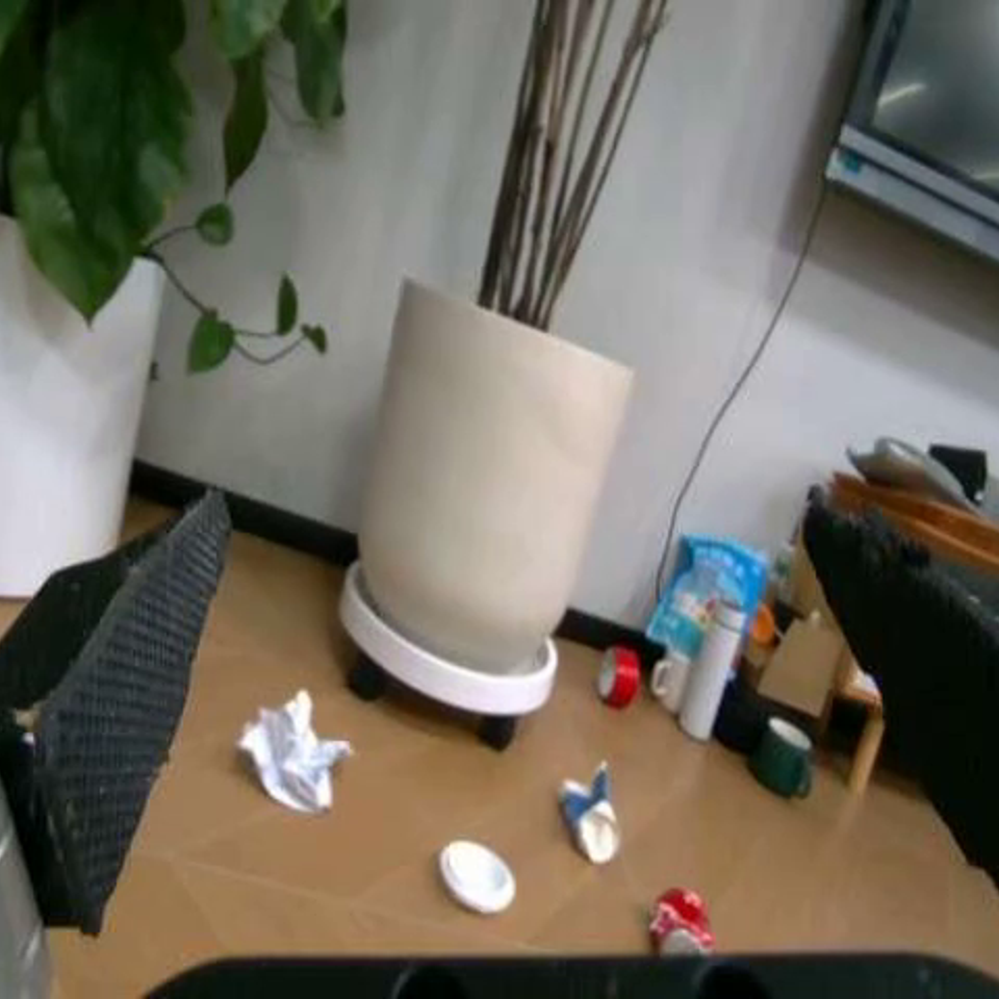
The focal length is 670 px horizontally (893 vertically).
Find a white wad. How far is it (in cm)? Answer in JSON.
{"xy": [290, 752], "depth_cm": 83.9}
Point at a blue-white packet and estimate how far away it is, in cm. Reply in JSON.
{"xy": [590, 818], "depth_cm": 94.9}
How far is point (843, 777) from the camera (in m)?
1.482
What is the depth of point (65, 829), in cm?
6.7
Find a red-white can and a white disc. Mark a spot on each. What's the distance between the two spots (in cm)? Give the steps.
Red-white can: at (683, 916), depth ~ 84.7 cm
White disc: at (473, 877), depth ~ 81.8 cm
Gap in the image plane ~ 27.3 cm
Depth gap = 84.7 - 81.8 = 2.9 cm
Total distance = sqrt(gap in the image plane**2 + depth gap**2) = sqrt(27.3**2 + 2.9**2) = 27.5 cm
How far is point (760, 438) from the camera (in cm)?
158.1
